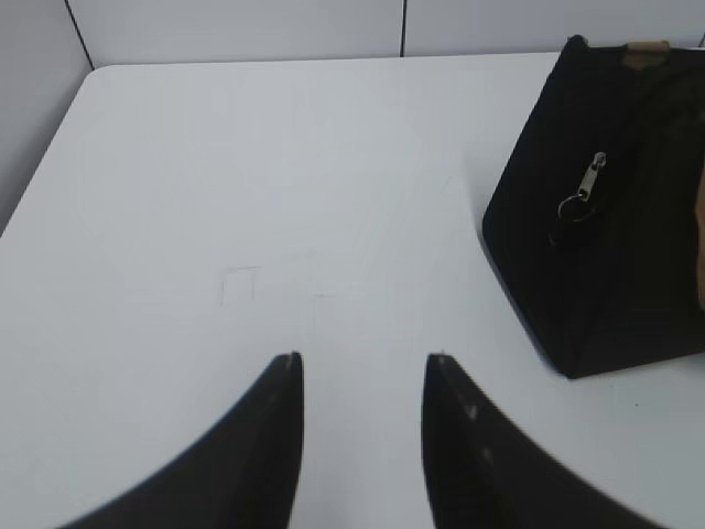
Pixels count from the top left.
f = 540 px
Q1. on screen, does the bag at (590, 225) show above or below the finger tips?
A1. above

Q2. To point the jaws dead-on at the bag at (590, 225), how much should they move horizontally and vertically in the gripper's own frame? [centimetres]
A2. right: 13.6 centimetres / down: 2.7 centimetres

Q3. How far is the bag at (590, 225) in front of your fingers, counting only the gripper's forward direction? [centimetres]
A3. approximately 20.7 centimetres

